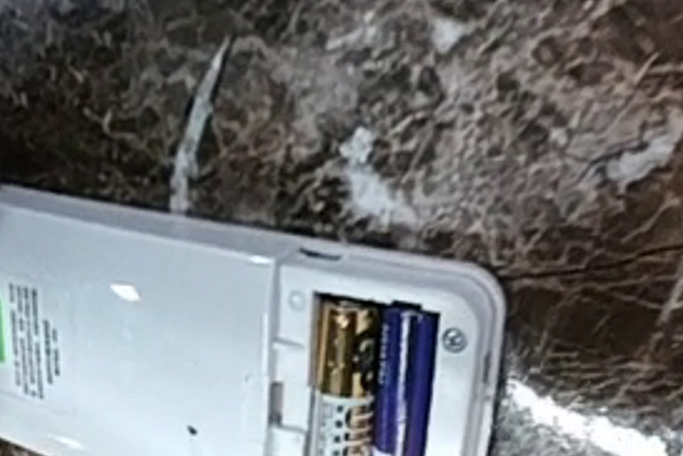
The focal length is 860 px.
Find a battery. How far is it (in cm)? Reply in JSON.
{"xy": [346, 324], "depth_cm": 13.4}
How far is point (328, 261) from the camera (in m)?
0.138
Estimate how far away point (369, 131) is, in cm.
14.5
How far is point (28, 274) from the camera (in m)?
0.163
